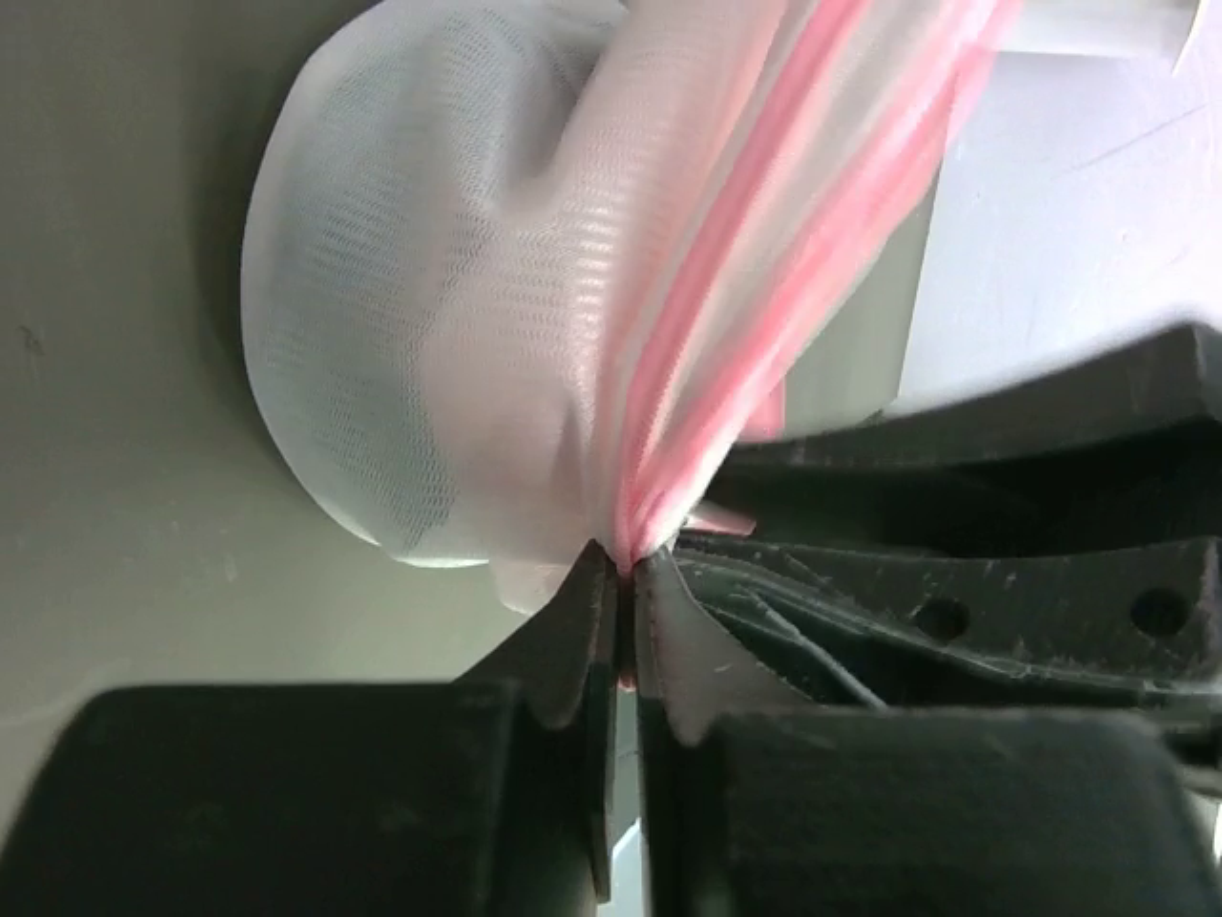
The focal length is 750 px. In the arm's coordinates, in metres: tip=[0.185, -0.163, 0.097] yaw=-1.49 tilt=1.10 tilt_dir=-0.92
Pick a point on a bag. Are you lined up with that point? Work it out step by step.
Bag: at (558, 230)
Going straight down, the gripper lands at: (528, 527)
Gap right in the picture ≈ 0.002 m
Gap up in the picture ≈ 0.062 m
Picture right, in the arm's axes = (cos(yaw), sin(yaw)) = (cos(-1.49), sin(-1.49)) = (0.081, -0.997)
Picture up, in the arm's axes = (-sin(yaw), cos(yaw)) = (0.997, 0.081)
Move = gap right * picture right + gap up * picture up = 0.002 * (0.081, -0.997) + 0.062 * (0.997, 0.081) = (0.062, 0.003) m
New position = tip + move = (0.185, -0.163) + (0.062, 0.003) = (0.247, -0.160) m
Length of the move = sqrt(0.062^2 + 0.003^2) = 0.062 m
Lined up (within 0.02 m)? 0.062 >= 0.02, so no
